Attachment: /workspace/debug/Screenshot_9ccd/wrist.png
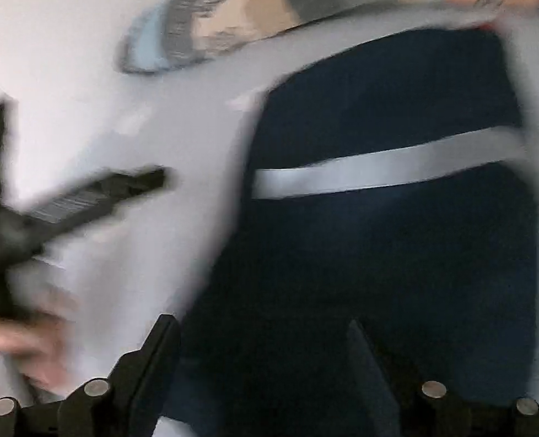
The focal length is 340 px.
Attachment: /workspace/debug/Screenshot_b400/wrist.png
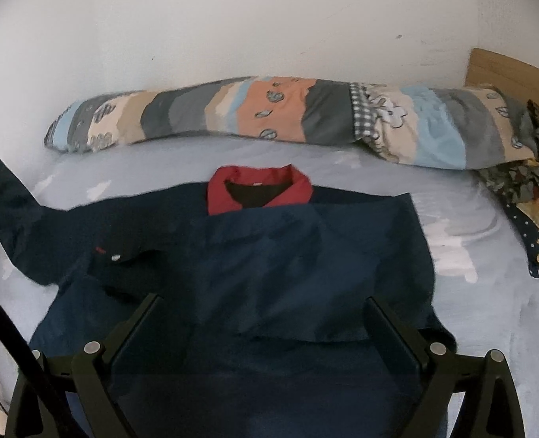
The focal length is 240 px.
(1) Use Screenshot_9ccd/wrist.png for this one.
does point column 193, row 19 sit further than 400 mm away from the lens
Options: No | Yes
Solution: Yes
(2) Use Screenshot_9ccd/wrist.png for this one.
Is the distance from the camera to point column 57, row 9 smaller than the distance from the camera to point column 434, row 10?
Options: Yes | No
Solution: No
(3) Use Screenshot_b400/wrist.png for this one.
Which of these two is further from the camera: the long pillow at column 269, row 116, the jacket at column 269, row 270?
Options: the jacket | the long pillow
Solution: the long pillow
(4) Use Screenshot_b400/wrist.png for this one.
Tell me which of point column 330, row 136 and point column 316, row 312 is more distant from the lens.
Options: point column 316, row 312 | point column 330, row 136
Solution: point column 330, row 136
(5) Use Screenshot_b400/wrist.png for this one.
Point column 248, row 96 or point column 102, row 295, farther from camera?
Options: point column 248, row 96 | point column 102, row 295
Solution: point column 248, row 96
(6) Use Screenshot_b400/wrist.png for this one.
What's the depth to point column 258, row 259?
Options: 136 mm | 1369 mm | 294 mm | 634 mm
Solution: 294 mm
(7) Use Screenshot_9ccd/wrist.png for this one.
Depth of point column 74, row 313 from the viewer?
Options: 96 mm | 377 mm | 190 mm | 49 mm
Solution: 377 mm
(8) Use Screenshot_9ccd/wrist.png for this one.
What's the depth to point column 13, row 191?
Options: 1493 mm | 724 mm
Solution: 724 mm
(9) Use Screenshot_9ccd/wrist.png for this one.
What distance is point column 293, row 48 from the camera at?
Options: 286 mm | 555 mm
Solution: 555 mm
